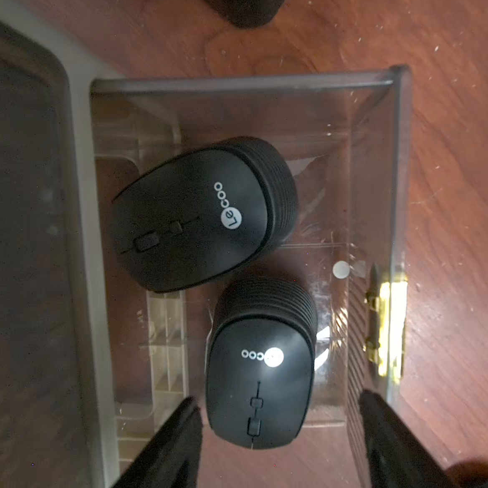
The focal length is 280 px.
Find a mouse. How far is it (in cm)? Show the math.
Pixel: (258, 382)
Opposite edges: (206, 360), (313, 365)
Size in the image = √((313 − 206)² + (365 − 360)²) = 107 px
Actual size ≈ 5.2 cm
Distance from the camera = focal length × actual size / size in the image = 280 × 5.2 / 107 = 13.6 cm
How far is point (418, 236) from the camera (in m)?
0.174
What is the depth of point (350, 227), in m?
0.174
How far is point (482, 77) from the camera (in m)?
0.158
